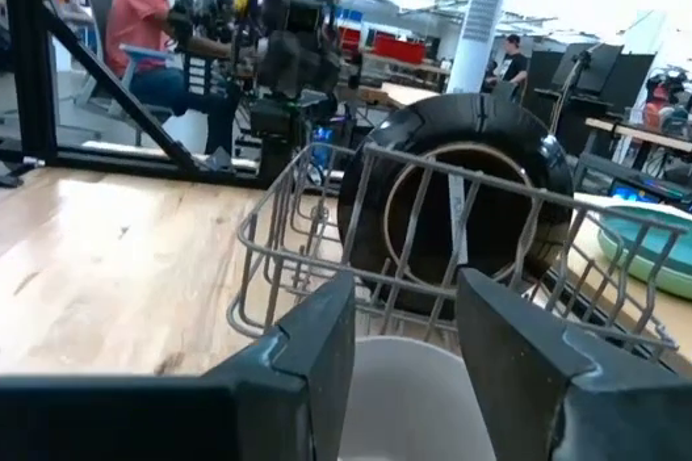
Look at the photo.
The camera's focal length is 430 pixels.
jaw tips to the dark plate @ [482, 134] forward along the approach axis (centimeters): 28
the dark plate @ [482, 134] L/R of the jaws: right
